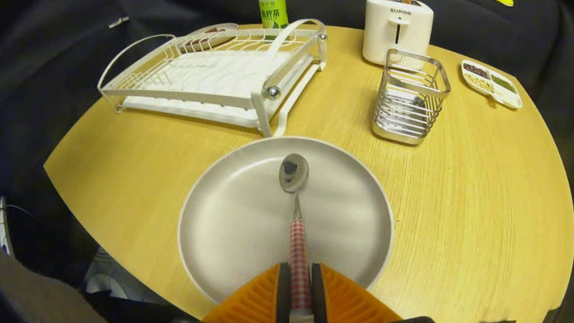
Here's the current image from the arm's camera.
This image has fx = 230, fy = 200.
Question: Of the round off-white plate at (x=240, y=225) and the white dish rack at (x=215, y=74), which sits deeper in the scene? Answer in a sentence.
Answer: Of the pair the round off-white plate at (x=240, y=225) and the white dish rack at (x=215, y=74), the one farther out is the white dish rack.

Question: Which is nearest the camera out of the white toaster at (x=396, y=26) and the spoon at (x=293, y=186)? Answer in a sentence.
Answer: Of the white toaster at (x=396, y=26) and the spoon at (x=293, y=186), nearest the camera position is the spoon.

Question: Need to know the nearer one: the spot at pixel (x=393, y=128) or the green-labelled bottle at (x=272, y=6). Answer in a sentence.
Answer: Between the spot at pixel (x=393, y=128) and the green-labelled bottle at (x=272, y=6), the lens is nearest to the spot at pixel (x=393, y=128).

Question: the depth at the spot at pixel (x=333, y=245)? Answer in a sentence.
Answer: The spot at pixel (x=333, y=245) lies at roughly 0.18 m from the camera.

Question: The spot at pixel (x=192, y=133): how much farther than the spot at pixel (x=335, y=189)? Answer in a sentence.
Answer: The offset in depth of the spot at pixel (x=192, y=133) relative to the spot at pixel (x=335, y=189) is 0.09 m.

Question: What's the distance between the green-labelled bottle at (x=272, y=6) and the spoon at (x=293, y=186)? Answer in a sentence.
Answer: The estimated distance from the spoon at (x=293, y=186) to the green-labelled bottle at (x=272, y=6) is 0.45 m.

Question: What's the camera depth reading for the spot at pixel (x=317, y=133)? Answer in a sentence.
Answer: Along the camera's viewing axis, the spot at pixel (x=317, y=133) is 0.28 m out.

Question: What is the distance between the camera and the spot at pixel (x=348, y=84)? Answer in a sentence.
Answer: The picture puts the spot at pixel (x=348, y=84) at a depth of 0.34 m.

